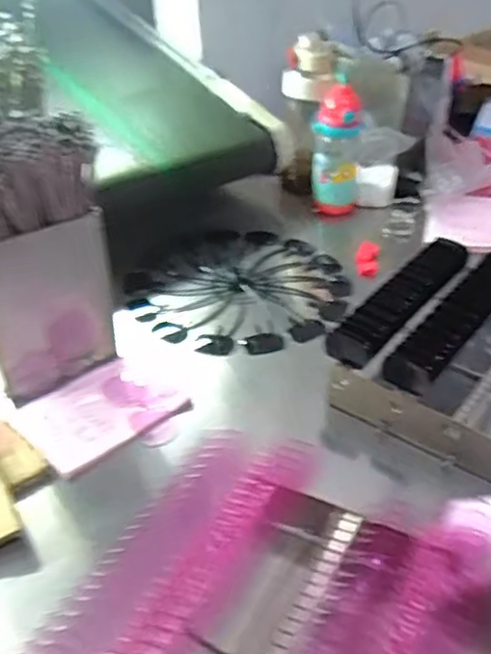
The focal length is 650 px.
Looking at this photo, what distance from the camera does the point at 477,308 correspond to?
2.527ft

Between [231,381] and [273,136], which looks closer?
[231,381]

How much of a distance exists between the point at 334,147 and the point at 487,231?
308mm

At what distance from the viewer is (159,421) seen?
0.759 meters

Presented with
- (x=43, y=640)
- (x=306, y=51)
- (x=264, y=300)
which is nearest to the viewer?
(x=43, y=640)

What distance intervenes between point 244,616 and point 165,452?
22.7cm

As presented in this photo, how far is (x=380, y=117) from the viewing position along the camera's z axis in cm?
120.2

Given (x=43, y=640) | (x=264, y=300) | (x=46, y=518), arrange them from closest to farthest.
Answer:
(x=43, y=640) → (x=46, y=518) → (x=264, y=300)

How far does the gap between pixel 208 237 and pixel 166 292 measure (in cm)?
17.1

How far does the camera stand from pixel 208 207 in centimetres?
115.5

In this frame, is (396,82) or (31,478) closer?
(31,478)

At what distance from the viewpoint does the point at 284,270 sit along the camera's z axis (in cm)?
104.3

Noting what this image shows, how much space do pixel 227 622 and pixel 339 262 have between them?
0.680 m

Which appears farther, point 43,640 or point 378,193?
point 378,193

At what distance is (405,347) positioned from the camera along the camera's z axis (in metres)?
0.715

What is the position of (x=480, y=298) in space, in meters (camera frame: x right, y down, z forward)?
(0.293, -0.035, 0.786)

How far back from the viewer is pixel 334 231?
1.172 meters

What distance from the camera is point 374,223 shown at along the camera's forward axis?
1177 mm

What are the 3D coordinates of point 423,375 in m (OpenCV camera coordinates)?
(0.197, 0.054, 0.691)

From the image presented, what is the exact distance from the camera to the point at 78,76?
1166mm

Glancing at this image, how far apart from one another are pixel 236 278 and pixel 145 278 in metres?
0.138

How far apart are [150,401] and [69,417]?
0.092 metres

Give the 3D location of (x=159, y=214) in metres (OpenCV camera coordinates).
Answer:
(-0.134, -0.177, 1.095)
